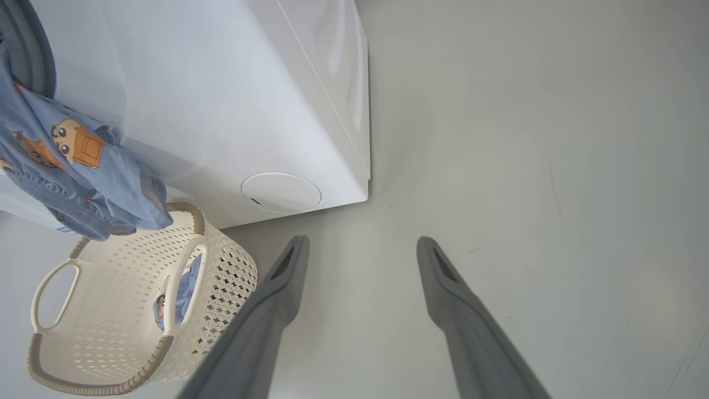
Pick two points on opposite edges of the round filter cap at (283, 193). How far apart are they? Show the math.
Actual size: about 10.8 cm
Endpoints: (239, 189), (321, 197)
Size in the image = sqrt((321 - 239)^2 + (197 - 189)^2) = 82 px
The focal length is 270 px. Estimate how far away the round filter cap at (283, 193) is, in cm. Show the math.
Distance from the camera = focal length * actual size / size in the image = 270 * 10.8 / 82 = 35.6 cm
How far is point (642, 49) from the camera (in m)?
0.36
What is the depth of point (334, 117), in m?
0.30
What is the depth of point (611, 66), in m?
0.36
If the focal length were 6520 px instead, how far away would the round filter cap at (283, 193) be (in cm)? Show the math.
Distance from the camera = focal length * actual size / size in the image = 6520 * 10.8 / 82 = 858.7 cm
